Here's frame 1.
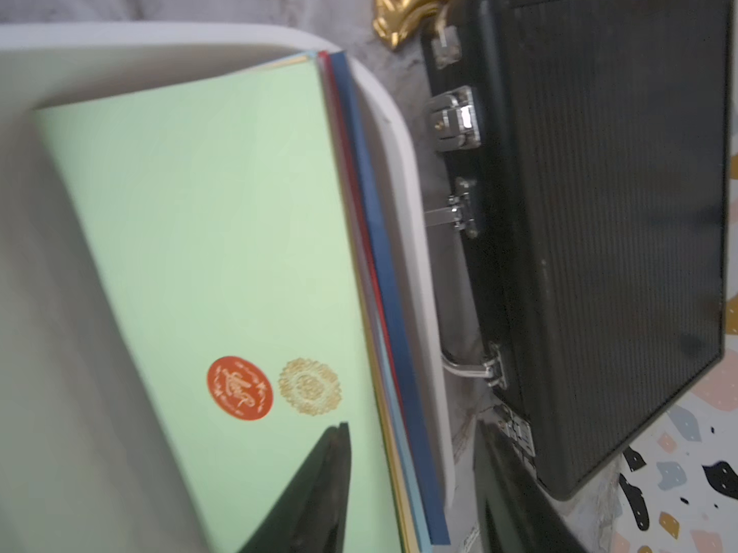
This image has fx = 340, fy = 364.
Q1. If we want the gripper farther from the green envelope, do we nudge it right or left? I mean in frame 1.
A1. right

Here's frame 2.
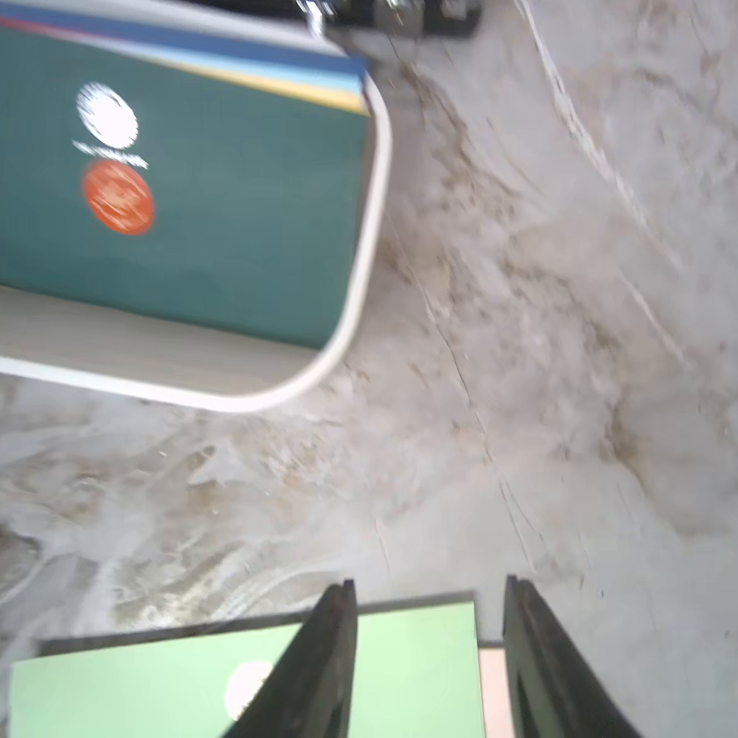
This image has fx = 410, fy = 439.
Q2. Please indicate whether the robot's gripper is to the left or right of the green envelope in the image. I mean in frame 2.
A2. right

